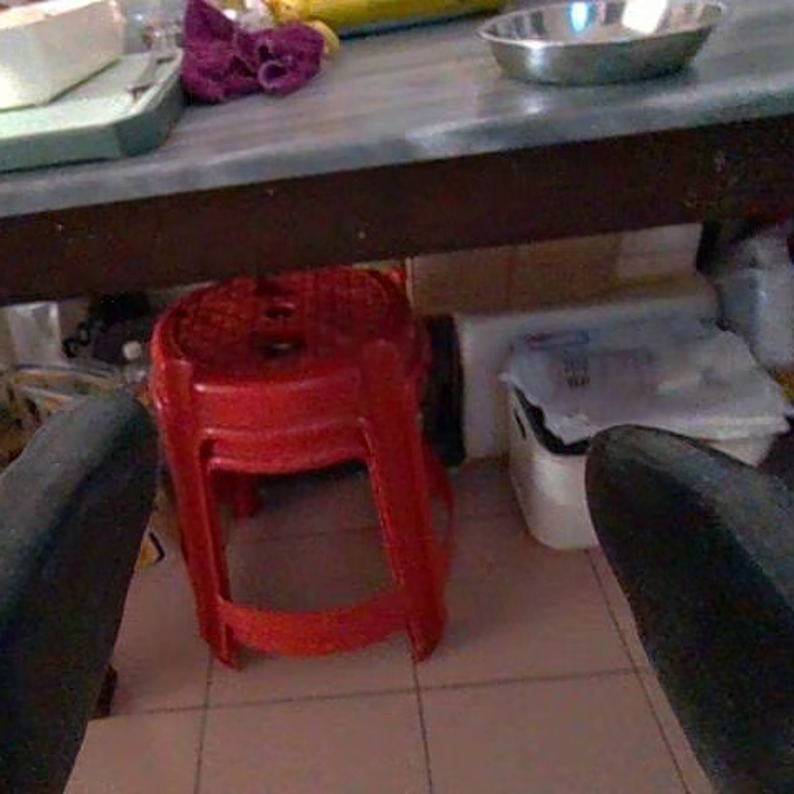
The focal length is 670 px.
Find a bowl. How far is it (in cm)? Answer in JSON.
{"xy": [636, 40], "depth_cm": 38.2}
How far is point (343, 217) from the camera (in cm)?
42.8
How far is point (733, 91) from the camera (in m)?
0.372
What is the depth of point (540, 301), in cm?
101.3
